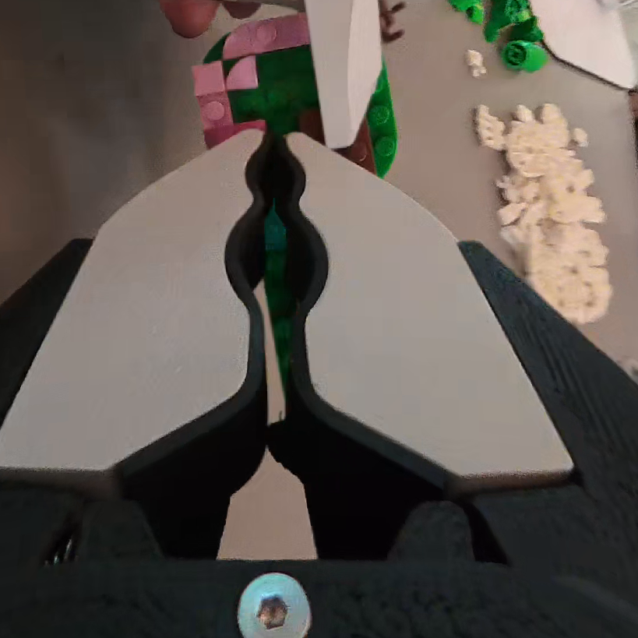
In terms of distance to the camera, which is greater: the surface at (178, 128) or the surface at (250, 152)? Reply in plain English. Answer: The surface at (178, 128) lies farther out.
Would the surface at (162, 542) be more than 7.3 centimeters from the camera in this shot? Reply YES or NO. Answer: YES
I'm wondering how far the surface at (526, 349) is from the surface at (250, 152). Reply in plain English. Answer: Around 5.9 centimeters.
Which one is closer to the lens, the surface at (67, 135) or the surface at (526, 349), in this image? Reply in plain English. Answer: The surface at (526, 349), by the look of it.
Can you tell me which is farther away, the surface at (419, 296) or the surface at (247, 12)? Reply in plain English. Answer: The surface at (247, 12) is more distant.
